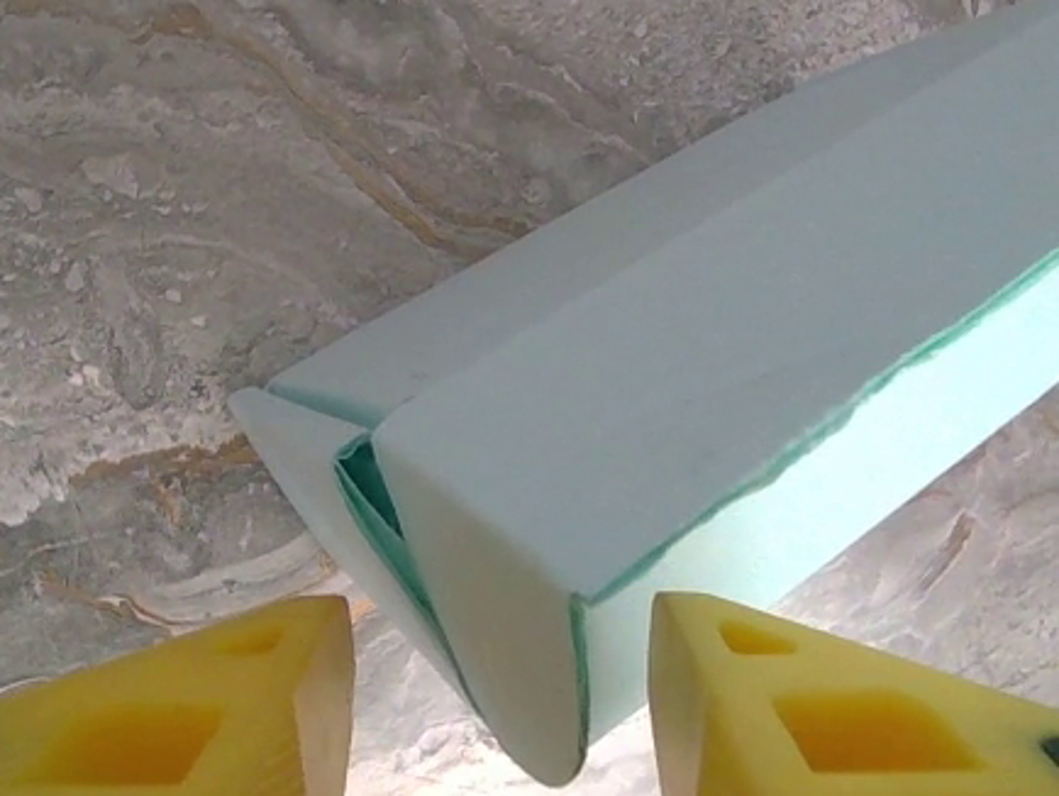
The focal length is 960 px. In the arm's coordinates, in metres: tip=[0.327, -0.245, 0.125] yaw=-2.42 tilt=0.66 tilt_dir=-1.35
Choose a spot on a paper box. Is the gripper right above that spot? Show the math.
Paper box: pixel (703, 379)
Going straight down, the gripper lands at: (327, 534)
Gap right in the image ≈ 0.027 m
Gap up in the image ≈ 0.027 m
Image right, in the arm's axes = (cos(yaw), sin(yaw)) = (cos(-2.42), sin(-2.42)) = (-0.751, -0.661)
Image up, in the arm's axes = (-sin(yaw), cos(yaw)) = (0.661, -0.751)
Move = gap right × image right + gap up × image up = 0.027 × (-0.751, -0.661) + 0.027 × (0.661, -0.751) = (-0.002, -0.038) m
Goal = tip + move = (0.327, -0.245) + (-0.002, -0.038) = (0.325, -0.283) m
Distance to move = √((-0.002)² + (-0.038)²) = 0.038 m
Lined up (within 0.02 m)? 0.038 ≥ 0.02, so no
